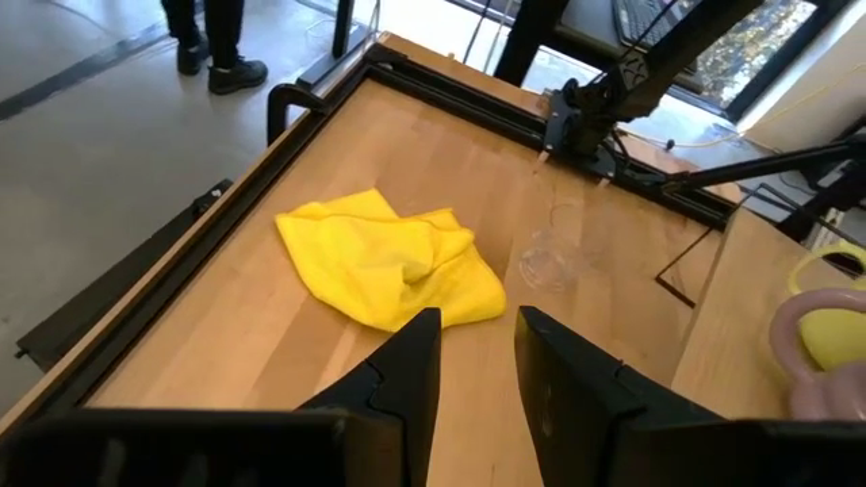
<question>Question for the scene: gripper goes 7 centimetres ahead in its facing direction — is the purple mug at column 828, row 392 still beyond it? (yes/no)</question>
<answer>Yes.</answer>
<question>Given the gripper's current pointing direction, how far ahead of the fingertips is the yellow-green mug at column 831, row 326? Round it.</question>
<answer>19 centimetres more.</answer>
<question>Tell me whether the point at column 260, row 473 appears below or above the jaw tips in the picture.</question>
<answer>The point at column 260, row 473 appears below the jaw tips in the picture.</answer>
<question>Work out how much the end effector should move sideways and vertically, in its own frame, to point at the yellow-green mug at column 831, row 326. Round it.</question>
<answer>In the gripper's own frame, pointing the fingers straight at the yellow-green mug at column 831, row 326 calls for a shift of 28 centimetres right and 11 centimetres down.</answer>
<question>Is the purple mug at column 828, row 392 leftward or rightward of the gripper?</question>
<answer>Right, judging by the image.</answer>
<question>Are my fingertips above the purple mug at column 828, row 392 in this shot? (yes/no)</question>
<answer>Yes.</answer>
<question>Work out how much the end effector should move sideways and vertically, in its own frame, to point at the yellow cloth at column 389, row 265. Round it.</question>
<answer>The in-plane displacement from the gripper axis to the yellow cloth at column 389, row 265 amounts to 6 centimetres left and 10 centimetres down.</answer>
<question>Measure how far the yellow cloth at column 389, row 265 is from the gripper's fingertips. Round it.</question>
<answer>Distance is 31 centimetres.</answer>
